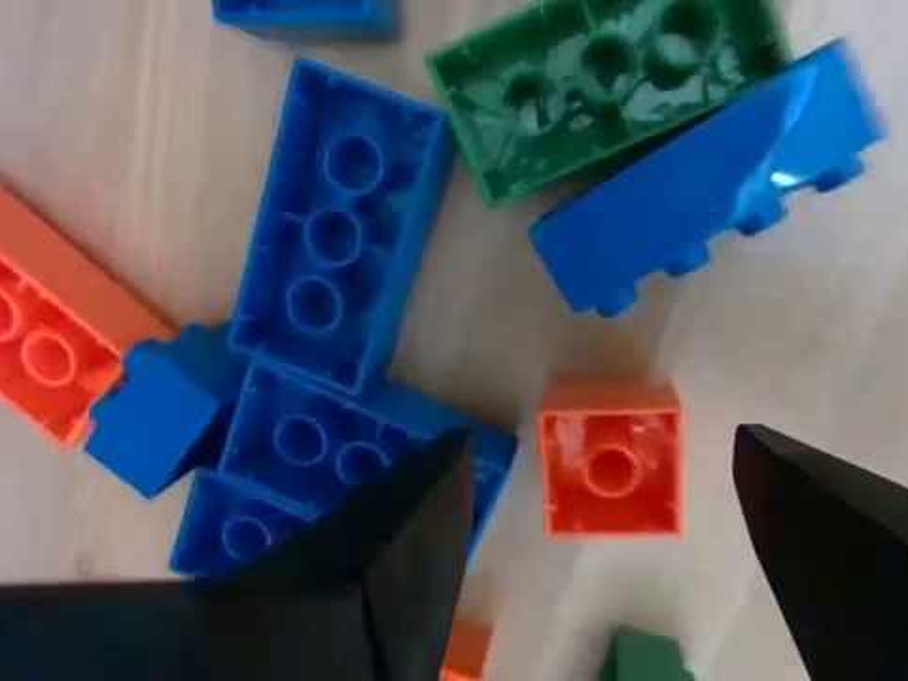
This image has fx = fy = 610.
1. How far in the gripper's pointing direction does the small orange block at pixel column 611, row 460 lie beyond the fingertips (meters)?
~0.03 meters
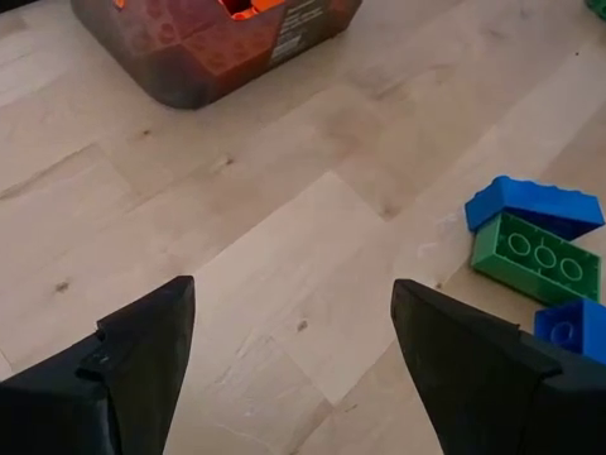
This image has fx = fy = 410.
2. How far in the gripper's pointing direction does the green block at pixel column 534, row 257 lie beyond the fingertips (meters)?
~0.12 meters
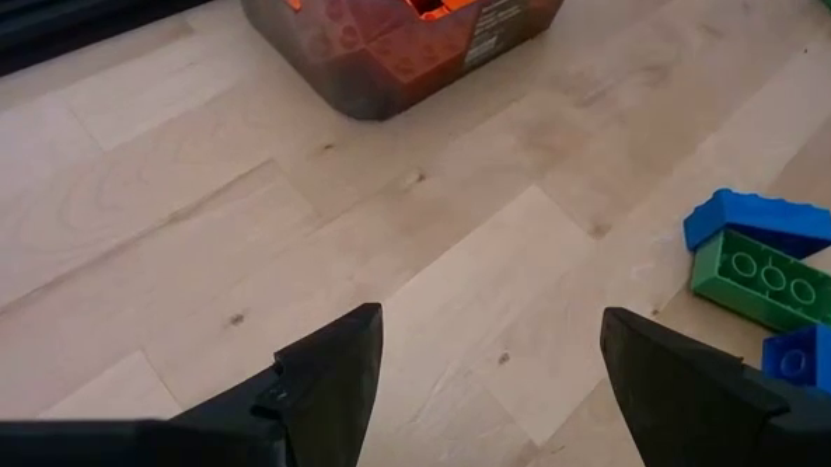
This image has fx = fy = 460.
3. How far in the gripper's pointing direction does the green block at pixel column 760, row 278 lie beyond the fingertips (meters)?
~0.12 meters
